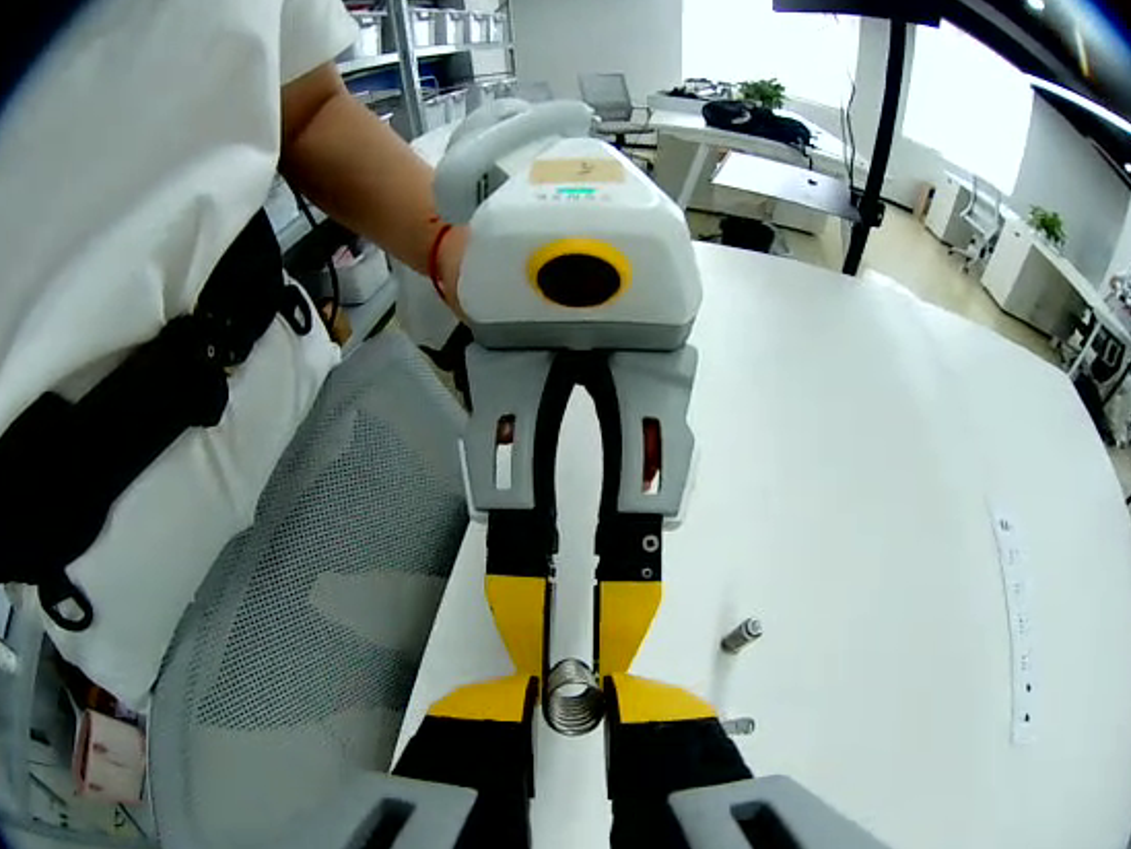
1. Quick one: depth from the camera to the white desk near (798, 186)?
Roughly 66 centimeters.
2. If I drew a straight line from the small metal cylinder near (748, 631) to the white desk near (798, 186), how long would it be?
Just about 88 centimeters.
